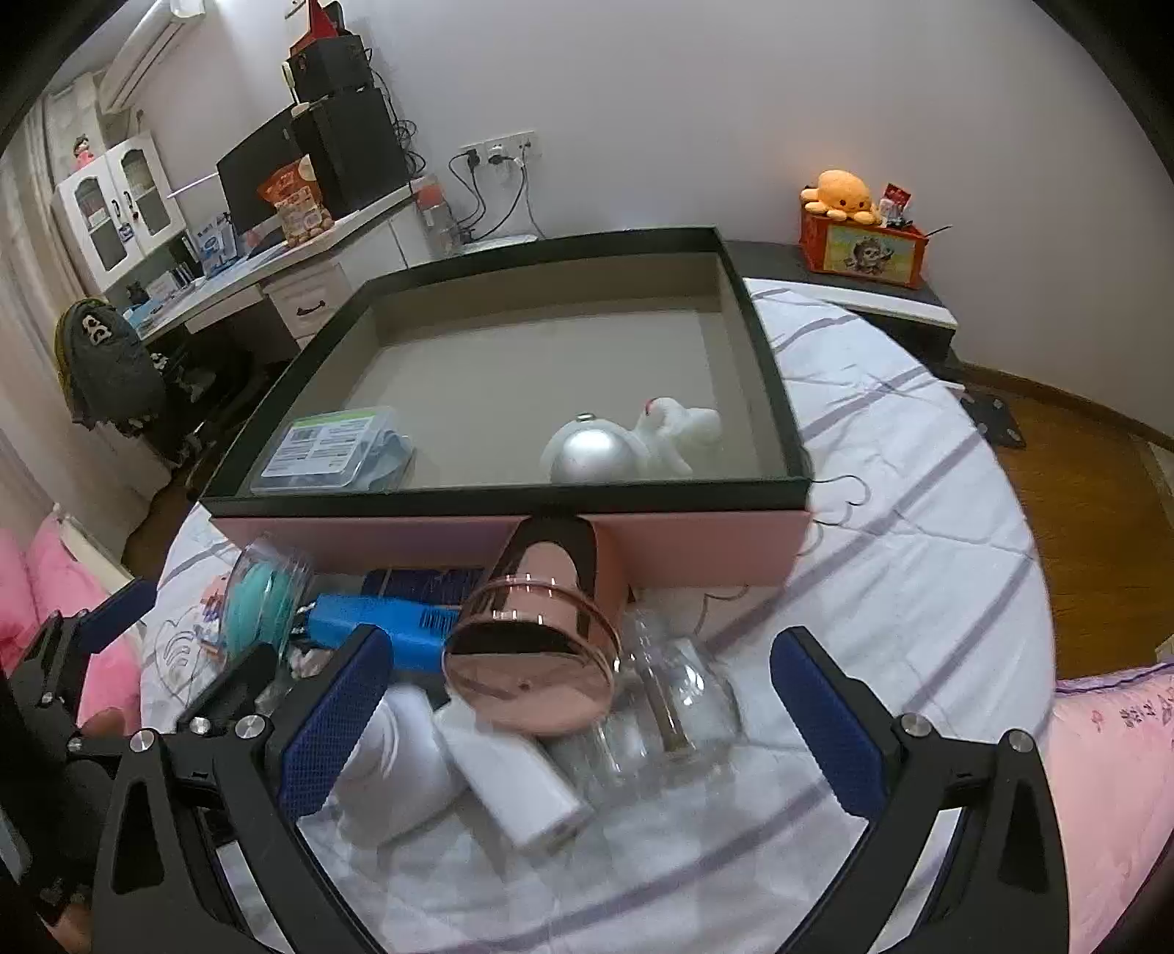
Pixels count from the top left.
With zero at the image's left edge, would a horizontal ruler reading at the silver ball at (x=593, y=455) exceed one at the orange plush?
no
After a horizontal mirror of the image, is the orange plush found to the left or right of the rose-gold cylinder at (x=532, y=650)?
left
If the photo were mistakenly rotated 180 degrees and then flipped left-to-right, which side of centre would the striped cloth at (x=923, y=594) be on, left or right?
right
Of the left or right border of the picture, which does the striped cloth at (x=923, y=594) sit away from?
left
With only the camera's flash as light, would the silver ball receive more flash light than the rose-gold cylinder at (x=532, y=650)?
no
If claim one is that the rose-gold cylinder at (x=532, y=650) is narrower than the orange plush and claim two is that the rose-gold cylinder at (x=532, y=650) is wider than the orange plush, which is mistaken, claim one or claim two?
claim two
